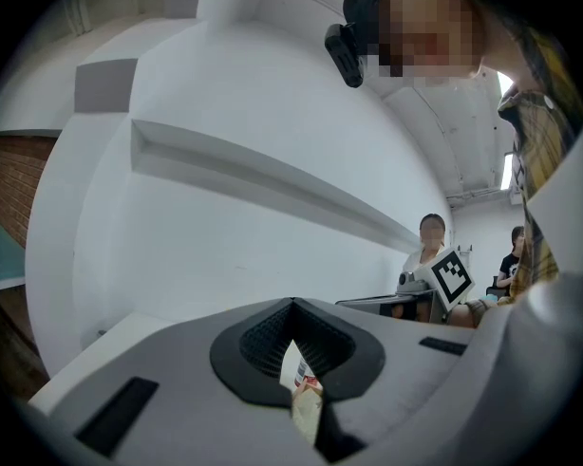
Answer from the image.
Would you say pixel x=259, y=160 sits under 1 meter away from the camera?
Yes.
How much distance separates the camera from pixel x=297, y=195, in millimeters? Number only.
686
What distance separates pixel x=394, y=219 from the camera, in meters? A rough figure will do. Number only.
0.80
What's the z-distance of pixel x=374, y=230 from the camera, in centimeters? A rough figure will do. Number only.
94
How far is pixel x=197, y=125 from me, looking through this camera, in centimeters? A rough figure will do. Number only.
36
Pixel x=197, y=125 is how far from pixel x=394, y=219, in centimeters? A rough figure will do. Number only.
110
